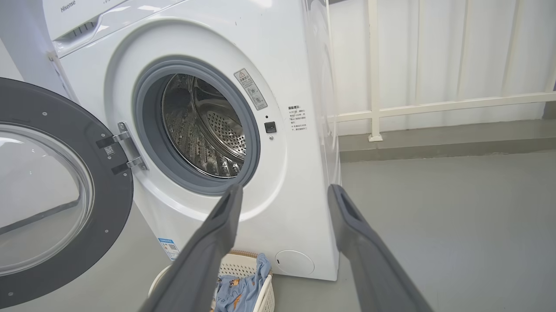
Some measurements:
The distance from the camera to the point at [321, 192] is four hundred seventeen millimetres.
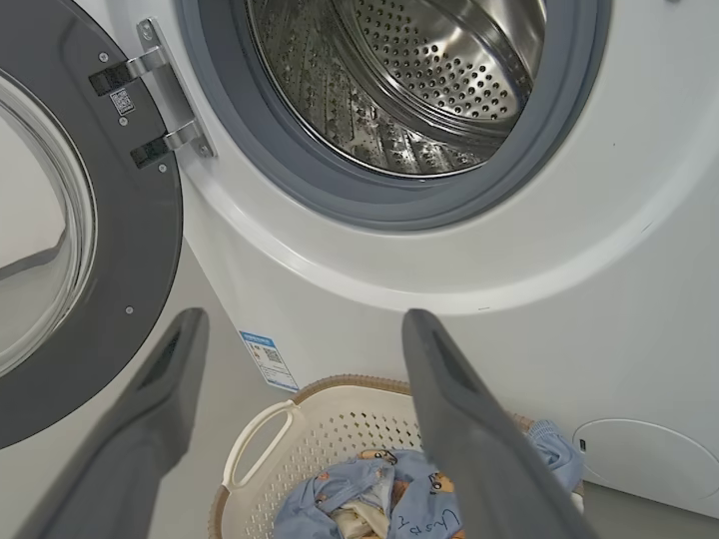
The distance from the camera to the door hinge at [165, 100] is four hundred fourteen millimetres.
